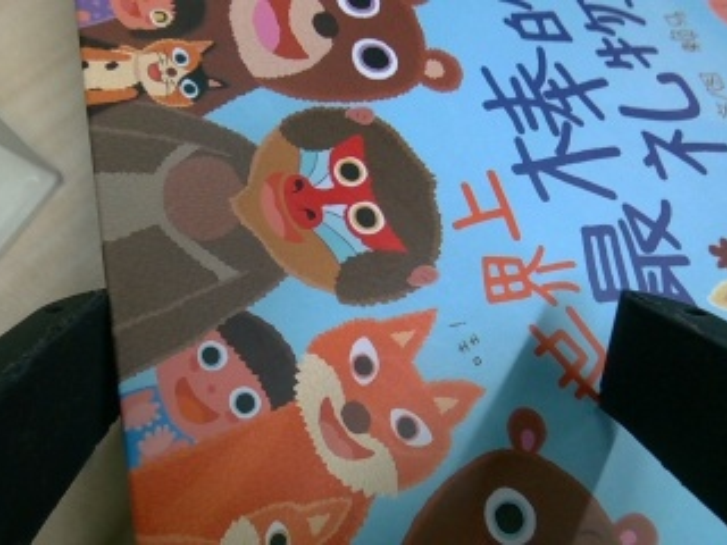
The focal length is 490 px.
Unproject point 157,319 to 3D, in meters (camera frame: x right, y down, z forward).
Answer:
(-0.034, 0.008, 0.079)

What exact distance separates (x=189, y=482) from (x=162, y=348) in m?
0.021

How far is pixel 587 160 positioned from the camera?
113 mm

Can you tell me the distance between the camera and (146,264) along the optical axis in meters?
0.081

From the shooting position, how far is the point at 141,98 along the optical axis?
9.2 cm

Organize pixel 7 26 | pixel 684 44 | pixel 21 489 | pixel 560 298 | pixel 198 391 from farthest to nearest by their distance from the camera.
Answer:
pixel 684 44 > pixel 7 26 > pixel 560 298 > pixel 198 391 > pixel 21 489

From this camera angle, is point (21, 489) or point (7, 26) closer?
point (21, 489)

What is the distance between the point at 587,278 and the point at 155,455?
0.280 feet

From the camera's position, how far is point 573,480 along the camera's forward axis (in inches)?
3.44

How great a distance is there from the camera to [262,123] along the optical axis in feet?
0.318

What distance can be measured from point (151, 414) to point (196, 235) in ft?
0.103

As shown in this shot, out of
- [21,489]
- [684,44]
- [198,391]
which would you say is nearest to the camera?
[21,489]

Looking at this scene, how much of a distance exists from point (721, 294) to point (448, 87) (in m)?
0.072

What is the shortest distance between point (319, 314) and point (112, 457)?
5.4 centimetres

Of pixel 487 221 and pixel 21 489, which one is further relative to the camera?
pixel 487 221

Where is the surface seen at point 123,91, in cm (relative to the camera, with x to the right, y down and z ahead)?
(-4.7, -3.5, 9.2)

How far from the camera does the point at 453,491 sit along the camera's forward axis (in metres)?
0.082

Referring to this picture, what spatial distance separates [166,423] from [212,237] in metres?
0.032

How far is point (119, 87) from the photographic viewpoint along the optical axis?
9.2 cm

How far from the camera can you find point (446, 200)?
100 mm

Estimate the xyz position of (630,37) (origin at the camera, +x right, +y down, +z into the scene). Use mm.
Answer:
(72, -64, 140)

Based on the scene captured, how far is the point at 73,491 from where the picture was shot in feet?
0.302
